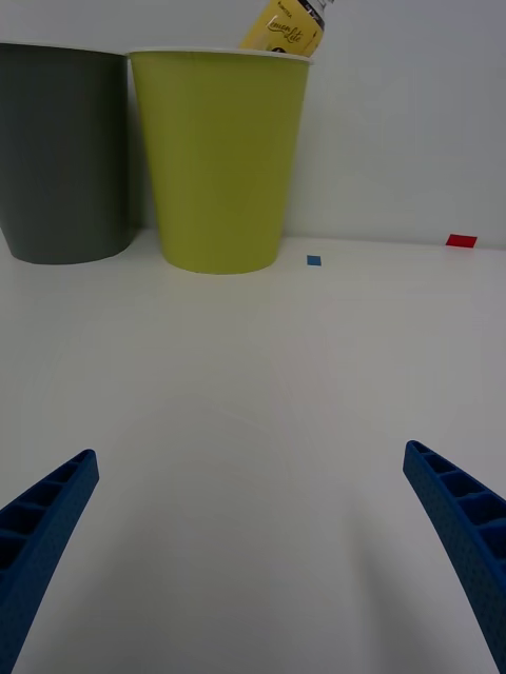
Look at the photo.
I'm wondering whether the light green bin is less wide than 70 millimetres. Answer yes or no.

No

Find the distance between the light green bin and the camera. Answer in a sentence.

From the viewpoint of this photo, the light green bin is 427 millimetres away.

